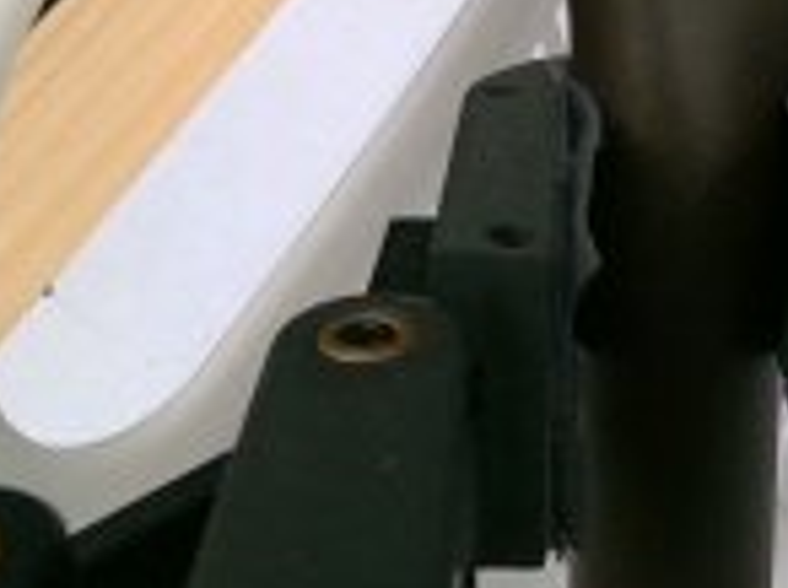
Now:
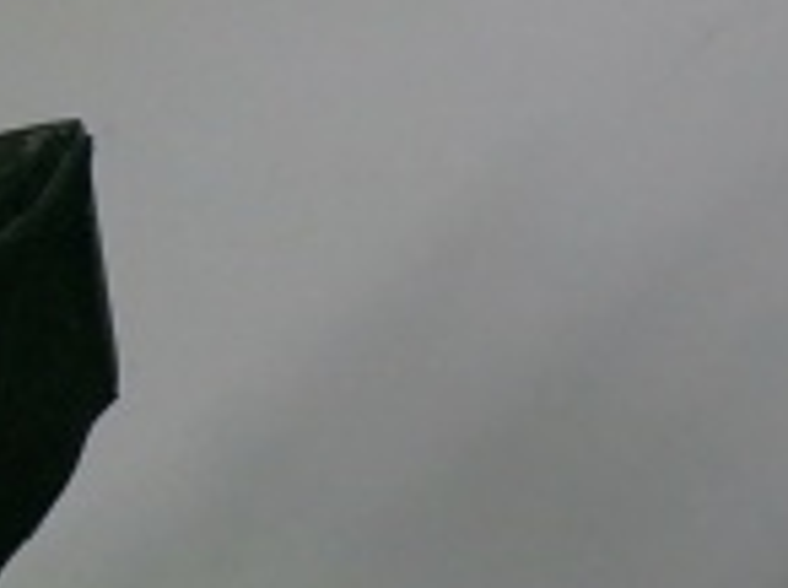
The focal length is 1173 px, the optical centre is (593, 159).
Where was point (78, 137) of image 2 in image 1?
on the gripper
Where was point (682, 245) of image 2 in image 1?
out of view
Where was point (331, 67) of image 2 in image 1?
out of view
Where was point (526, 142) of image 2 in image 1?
out of view
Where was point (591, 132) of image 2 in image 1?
out of view
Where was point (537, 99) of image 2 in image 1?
out of view
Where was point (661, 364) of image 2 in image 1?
out of view
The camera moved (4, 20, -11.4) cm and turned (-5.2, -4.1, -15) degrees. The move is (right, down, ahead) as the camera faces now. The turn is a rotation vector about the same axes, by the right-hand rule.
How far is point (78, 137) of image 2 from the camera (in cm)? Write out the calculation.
Match in image 1: it moves with the camera, so can't triangulate
Estimated depth: about 9.0 cm
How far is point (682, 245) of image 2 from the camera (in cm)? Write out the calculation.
Match in image 1: out of view, so can't triangulate
Estimated depth: about 18.0 cm
